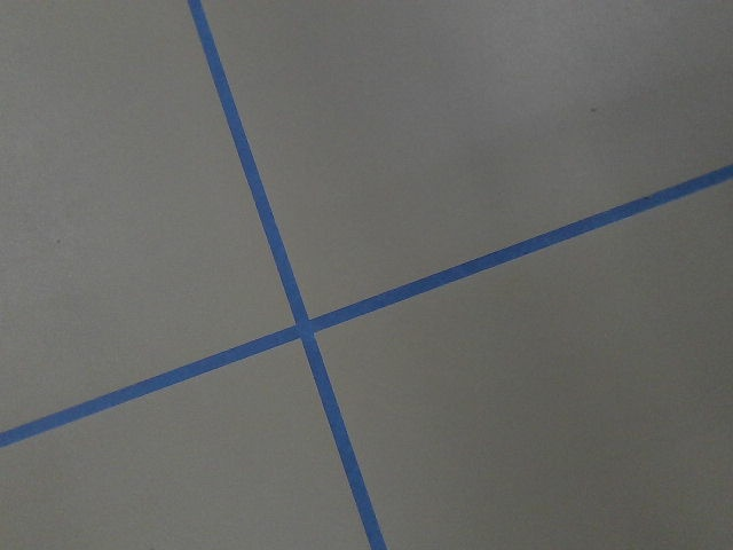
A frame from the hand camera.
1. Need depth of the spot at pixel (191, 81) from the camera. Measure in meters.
~0.417 m
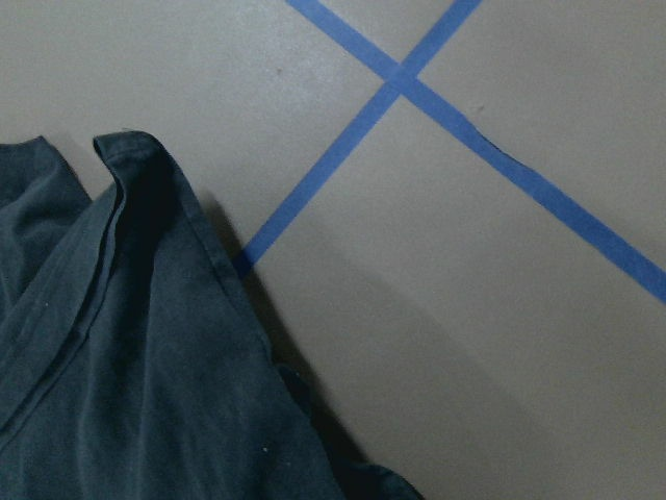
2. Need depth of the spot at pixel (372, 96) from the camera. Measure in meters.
~0.228 m
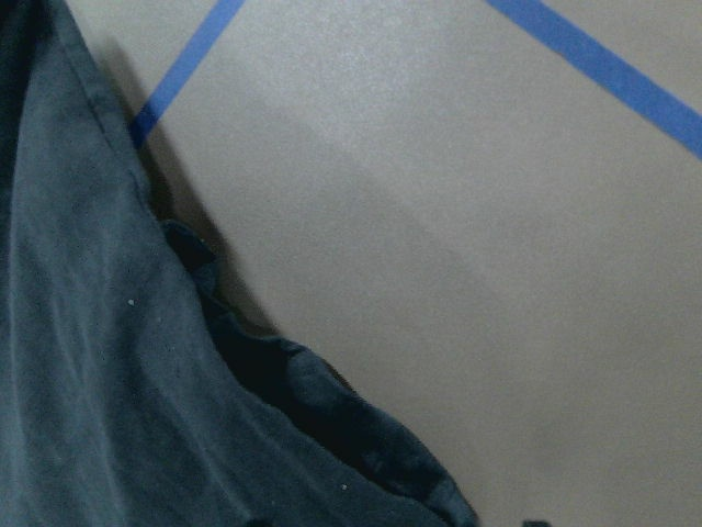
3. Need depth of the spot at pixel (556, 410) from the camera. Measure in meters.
~0.158 m
